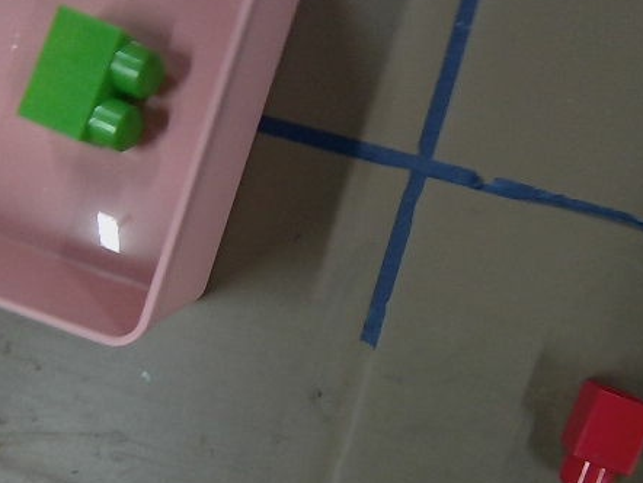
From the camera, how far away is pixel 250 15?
291 millimetres

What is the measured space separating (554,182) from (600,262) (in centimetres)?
5.0

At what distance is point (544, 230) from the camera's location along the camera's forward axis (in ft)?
1.207

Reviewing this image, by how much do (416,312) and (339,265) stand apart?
5.1 cm

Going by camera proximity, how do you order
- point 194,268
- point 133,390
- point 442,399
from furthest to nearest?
point 133,390
point 442,399
point 194,268

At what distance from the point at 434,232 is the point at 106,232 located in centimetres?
18.9

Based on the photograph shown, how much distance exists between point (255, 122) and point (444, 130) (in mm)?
105

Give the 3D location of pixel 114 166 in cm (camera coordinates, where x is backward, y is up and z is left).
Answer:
(-39.9, 4.3, 12.0)

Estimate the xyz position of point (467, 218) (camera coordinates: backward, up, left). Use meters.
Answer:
(-0.374, 0.013, -0.081)

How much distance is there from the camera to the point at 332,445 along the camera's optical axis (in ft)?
1.254

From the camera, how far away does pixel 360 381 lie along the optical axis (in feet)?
1.249

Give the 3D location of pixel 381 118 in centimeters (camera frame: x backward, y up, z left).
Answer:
(-38.1, 6.9, -3.4)

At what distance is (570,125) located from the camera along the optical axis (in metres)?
0.367

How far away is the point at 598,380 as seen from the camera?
0.363m

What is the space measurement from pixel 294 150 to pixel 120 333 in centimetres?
14.9

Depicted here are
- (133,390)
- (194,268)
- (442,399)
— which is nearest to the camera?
(194,268)

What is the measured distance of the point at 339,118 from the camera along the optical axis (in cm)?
38.4

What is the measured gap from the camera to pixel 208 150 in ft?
0.977

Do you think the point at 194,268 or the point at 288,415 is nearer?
the point at 194,268

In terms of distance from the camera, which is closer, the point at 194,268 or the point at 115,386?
the point at 194,268

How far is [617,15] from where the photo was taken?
1.196 feet

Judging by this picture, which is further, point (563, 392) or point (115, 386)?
point (115, 386)

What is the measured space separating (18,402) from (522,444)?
29.6 cm
